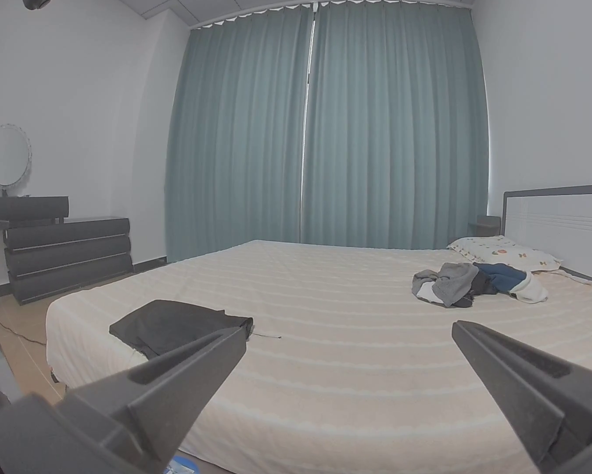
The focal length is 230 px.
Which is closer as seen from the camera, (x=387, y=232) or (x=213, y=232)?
(x=387, y=232)

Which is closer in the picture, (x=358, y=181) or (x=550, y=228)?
(x=550, y=228)

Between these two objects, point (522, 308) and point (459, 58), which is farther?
point (459, 58)

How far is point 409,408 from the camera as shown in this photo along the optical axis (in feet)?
0.96

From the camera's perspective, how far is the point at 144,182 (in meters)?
2.21

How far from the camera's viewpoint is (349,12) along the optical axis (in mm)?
1634

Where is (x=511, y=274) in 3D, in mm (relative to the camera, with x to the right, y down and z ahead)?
(753, 157, 585)

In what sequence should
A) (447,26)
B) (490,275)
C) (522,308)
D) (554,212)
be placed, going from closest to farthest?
(522,308)
(490,275)
(554,212)
(447,26)

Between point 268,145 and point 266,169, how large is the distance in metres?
0.23

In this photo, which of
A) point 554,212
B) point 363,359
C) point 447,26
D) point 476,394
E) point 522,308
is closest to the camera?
point 476,394

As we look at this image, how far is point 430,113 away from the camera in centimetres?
158.0

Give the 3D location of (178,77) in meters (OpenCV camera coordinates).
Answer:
(-1.503, -1.843, 2.274)

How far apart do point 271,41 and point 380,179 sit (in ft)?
6.10

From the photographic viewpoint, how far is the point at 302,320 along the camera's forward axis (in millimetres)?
617

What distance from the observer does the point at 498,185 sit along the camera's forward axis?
1.37 meters

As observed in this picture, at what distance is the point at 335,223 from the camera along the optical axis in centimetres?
197.8

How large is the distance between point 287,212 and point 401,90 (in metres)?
1.53

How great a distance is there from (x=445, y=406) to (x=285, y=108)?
227.3 cm

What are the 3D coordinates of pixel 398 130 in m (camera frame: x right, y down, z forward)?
(0.857, -0.916, 1.694)

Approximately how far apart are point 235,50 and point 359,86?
1474mm

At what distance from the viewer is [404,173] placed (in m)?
1.74

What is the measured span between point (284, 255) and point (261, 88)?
1701mm

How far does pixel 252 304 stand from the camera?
28.23 inches
